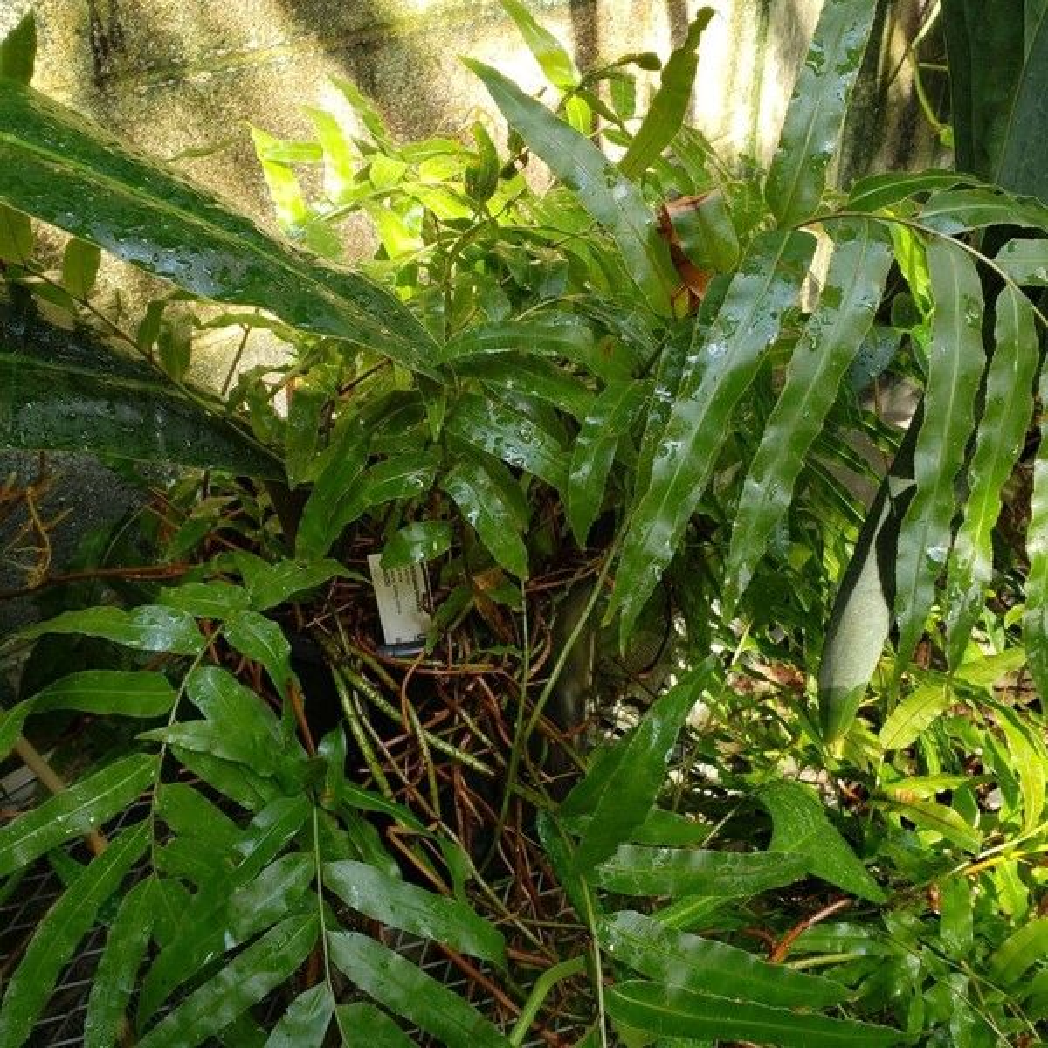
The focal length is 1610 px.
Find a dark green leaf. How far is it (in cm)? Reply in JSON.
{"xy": [938, 435], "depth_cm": 86.3}
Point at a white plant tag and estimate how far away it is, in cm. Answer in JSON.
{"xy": [402, 601], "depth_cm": 108.3}
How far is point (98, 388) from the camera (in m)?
0.961
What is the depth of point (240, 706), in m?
0.944
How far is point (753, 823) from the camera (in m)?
1.211
